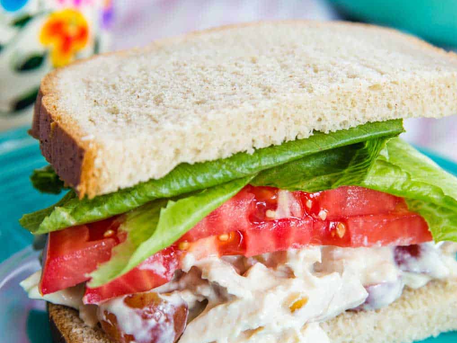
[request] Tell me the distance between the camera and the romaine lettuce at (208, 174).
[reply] 355 mm
